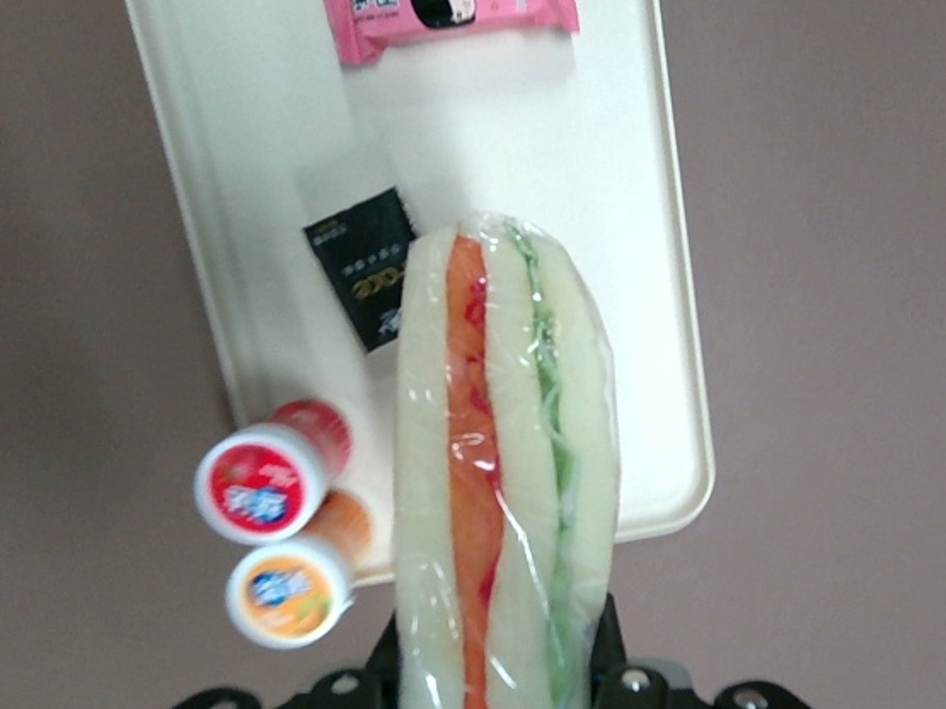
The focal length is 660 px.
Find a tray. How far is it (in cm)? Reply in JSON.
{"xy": [542, 126], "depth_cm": 35.6}
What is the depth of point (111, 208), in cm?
35.2
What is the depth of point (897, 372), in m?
0.399
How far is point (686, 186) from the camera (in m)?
0.368
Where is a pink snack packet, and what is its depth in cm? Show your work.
Location: (372, 19)
Opposite edges: (331, 26), (578, 26)
Size in pixels = 578 - 331 = 247 px
True size: about 12.1 cm
Depth = focal length * true size / size in pixels = 660 * 12.1 / 247 = 32.3 cm
